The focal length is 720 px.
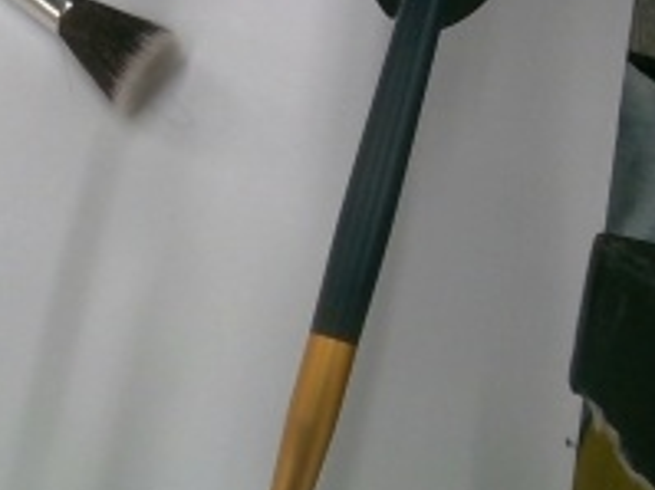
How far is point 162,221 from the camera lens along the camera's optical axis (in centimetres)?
19.1

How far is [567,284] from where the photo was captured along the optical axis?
215 mm

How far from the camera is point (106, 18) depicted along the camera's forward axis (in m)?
0.188

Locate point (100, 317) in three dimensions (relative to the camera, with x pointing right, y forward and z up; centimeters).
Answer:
(-5.9, 18.0, -1.9)

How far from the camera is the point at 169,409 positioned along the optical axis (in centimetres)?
17.9

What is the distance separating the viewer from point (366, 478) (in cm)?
18.7

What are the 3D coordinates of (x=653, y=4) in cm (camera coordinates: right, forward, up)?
(46.6, 112.8, 35.2)

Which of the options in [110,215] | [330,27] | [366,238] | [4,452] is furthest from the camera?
[330,27]

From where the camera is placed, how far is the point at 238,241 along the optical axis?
7.67 inches

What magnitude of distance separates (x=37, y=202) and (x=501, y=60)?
146 millimetres

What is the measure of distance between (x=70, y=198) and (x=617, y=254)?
0.458 ft

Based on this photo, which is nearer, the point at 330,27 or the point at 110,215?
the point at 110,215

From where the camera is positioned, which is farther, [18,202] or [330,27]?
[330,27]

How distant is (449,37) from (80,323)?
14.0 cm

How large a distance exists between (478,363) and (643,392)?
0.368 feet

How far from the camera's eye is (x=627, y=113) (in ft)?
1.016

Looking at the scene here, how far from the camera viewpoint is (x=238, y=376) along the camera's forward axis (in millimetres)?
186

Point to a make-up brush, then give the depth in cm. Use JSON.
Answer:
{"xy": [64, 11], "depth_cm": 18.9}
